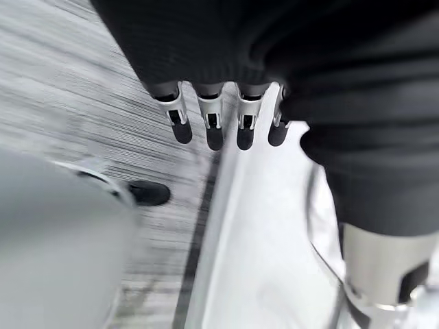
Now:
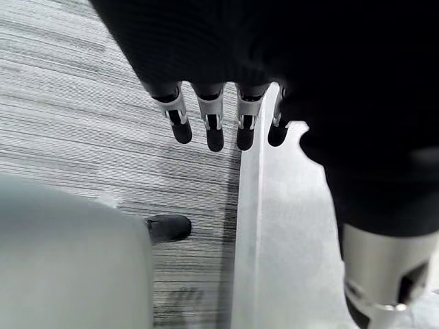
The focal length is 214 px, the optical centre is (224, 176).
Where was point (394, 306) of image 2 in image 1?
on the gripper
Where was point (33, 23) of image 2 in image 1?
out of view
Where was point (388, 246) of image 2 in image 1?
on the gripper
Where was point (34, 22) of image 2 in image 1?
out of view
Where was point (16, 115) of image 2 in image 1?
out of view
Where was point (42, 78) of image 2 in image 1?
out of view
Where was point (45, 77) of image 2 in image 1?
out of view
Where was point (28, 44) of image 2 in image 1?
out of view
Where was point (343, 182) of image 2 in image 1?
on the gripper
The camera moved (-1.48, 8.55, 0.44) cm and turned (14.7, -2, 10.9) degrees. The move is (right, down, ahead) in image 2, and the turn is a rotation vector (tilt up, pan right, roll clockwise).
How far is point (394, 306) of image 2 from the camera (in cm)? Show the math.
In image 1: it moves with the camera, so can't triangulate
Depth ≈ 7.8 cm
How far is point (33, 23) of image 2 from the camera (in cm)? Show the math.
In image 1: out of view, so can't triangulate
Depth ≈ 52.2 cm
